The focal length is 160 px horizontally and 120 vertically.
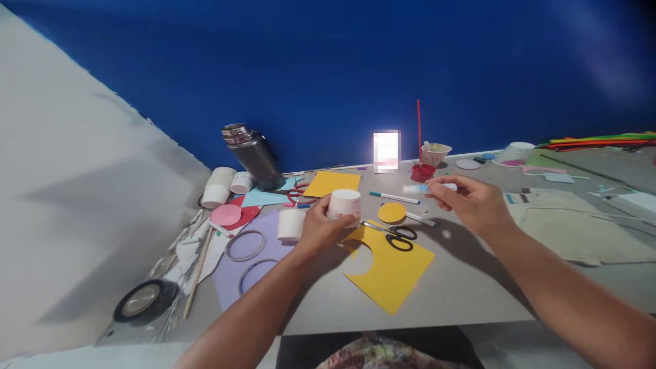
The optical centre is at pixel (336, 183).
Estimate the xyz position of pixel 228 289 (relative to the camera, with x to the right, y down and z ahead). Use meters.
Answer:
(-0.194, 0.252, 0.290)

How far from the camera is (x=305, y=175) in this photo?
563 mm

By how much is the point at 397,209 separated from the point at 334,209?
168 mm

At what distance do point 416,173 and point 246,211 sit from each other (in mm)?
498

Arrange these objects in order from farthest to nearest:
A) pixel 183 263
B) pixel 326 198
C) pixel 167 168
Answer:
pixel 167 168 > pixel 183 263 > pixel 326 198

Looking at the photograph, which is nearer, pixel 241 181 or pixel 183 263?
pixel 183 263

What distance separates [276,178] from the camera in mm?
505

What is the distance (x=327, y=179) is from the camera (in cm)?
52.3

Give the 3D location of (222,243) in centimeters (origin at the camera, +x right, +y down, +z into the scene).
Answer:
(-26.1, 18.2, 37.0)

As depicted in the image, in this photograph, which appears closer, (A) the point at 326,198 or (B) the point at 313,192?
(A) the point at 326,198

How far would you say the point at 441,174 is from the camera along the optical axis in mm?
492

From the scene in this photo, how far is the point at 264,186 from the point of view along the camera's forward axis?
1.684 feet

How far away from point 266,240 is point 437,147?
22.89 inches

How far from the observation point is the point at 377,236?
338 millimetres

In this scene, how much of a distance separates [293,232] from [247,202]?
225 millimetres

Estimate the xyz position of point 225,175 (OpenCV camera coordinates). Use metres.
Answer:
(-0.352, -0.035, 0.509)

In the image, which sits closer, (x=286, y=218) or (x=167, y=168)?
(x=286, y=218)

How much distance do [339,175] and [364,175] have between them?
83 mm

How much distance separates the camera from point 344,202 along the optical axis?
27.5 cm

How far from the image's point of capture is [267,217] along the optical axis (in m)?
0.419

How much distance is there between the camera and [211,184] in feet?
1.567

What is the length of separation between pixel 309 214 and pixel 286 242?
0.144 meters

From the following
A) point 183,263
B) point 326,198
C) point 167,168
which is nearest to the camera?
point 326,198
